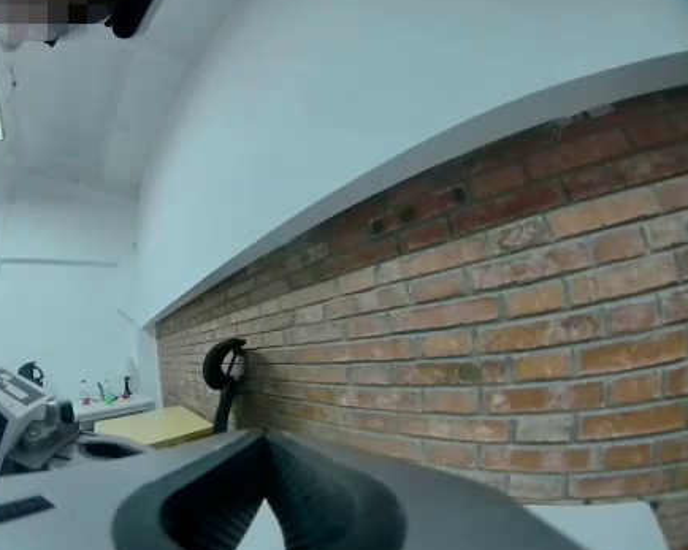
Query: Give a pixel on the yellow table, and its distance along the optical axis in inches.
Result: column 154, row 425, 31.8 inches
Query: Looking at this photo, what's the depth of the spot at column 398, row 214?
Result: 21.8 inches
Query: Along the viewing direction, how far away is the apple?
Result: Apple not found
